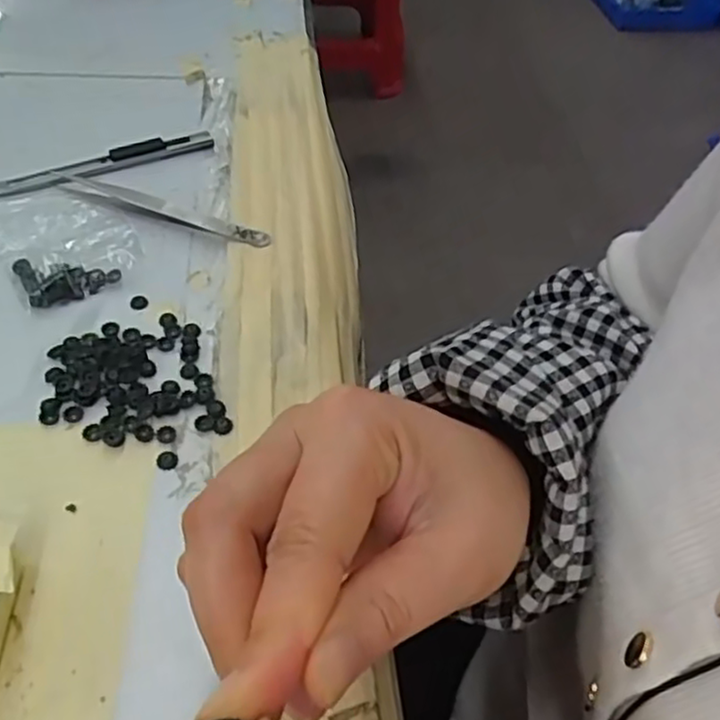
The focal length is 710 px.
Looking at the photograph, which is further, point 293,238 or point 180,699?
point 293,238

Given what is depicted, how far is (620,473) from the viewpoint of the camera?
9.38 inches

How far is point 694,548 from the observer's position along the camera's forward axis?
203 mm

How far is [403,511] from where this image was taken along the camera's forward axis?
7.49 inches

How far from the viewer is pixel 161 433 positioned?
290mm

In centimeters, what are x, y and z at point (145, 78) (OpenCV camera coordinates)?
(-14.5, -19.0, 47.5)

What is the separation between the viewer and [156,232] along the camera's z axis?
0.37 meters

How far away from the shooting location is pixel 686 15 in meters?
2.51

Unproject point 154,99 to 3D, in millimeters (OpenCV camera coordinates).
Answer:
(-139, -176, 476)

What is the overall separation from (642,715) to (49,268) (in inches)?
11.68

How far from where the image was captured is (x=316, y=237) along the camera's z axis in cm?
37.8

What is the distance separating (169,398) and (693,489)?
0.650 feet

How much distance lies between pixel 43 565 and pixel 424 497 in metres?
0.15

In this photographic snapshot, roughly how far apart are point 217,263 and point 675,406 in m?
0.23

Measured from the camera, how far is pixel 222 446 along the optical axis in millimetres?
291

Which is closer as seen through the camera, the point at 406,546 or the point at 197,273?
the point at 406,546

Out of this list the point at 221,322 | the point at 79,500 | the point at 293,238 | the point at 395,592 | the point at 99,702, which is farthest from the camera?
the point at 293,238

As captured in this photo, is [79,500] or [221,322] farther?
[221,322]

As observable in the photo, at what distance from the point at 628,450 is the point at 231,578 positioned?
0.14m

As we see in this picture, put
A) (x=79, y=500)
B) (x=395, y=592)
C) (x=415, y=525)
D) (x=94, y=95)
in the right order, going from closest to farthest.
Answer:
1. (x=395, y=592)
2. (x=415, y=525)
3. (x=79, y=500)
4. (x=94, y=95)

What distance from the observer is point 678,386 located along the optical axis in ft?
0.76

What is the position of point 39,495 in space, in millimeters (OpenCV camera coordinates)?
(-123, 52, 267)

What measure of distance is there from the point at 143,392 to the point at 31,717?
0.13 metres
